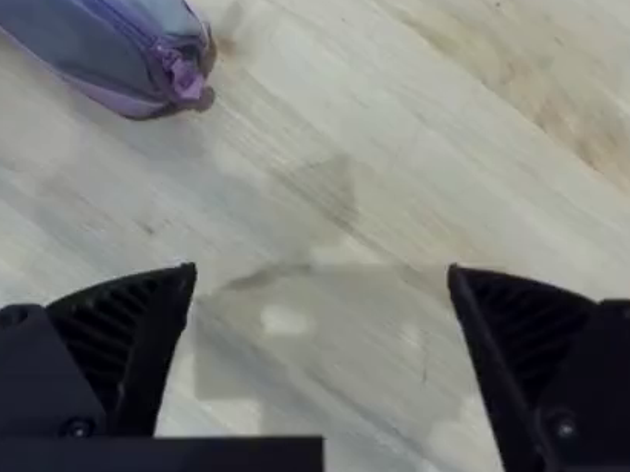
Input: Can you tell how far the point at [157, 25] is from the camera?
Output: It's about 30.1 cm away.
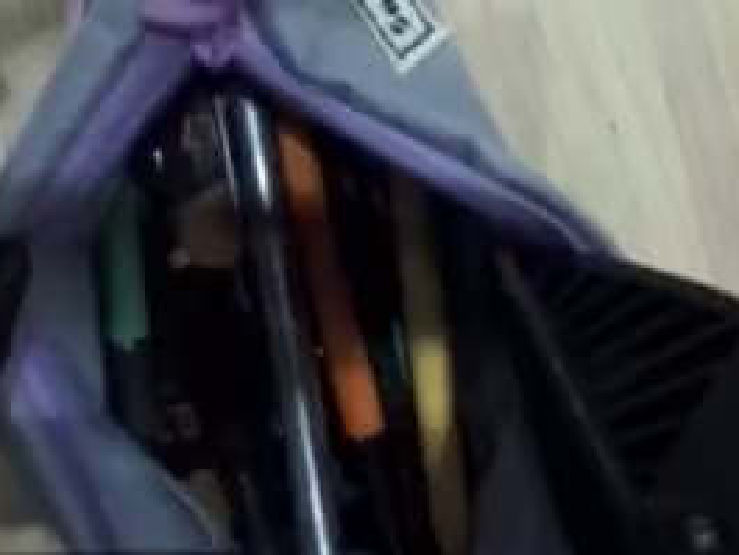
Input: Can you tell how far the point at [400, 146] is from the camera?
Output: It's about 20.0 cm away.
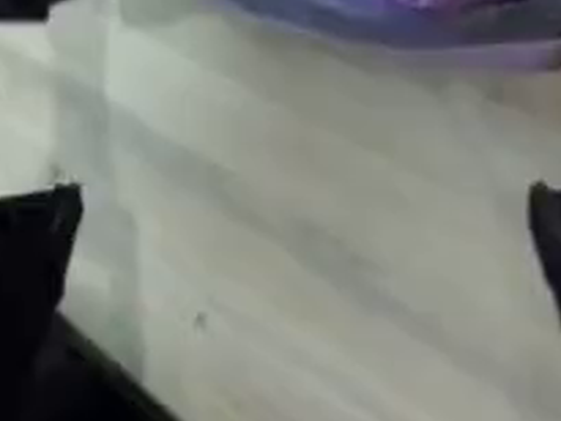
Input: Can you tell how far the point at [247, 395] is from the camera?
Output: It's about 51.6 cm away.
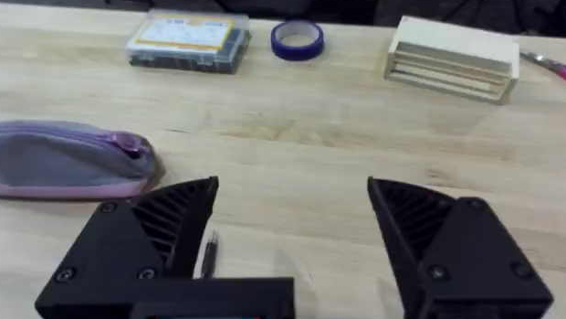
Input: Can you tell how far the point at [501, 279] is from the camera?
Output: It's about 10.3 cm away.
